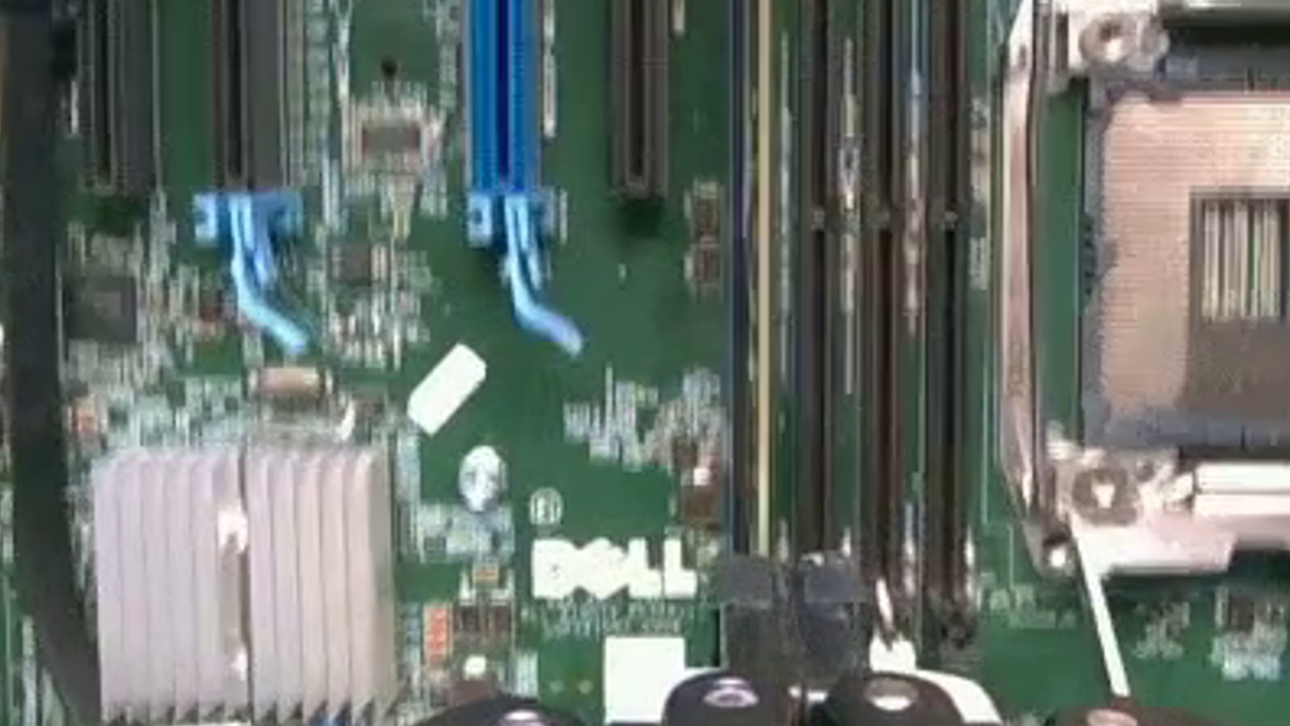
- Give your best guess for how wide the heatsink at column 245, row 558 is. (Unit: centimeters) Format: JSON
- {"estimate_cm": 4.5}
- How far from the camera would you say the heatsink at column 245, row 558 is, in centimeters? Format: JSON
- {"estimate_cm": 20.0}
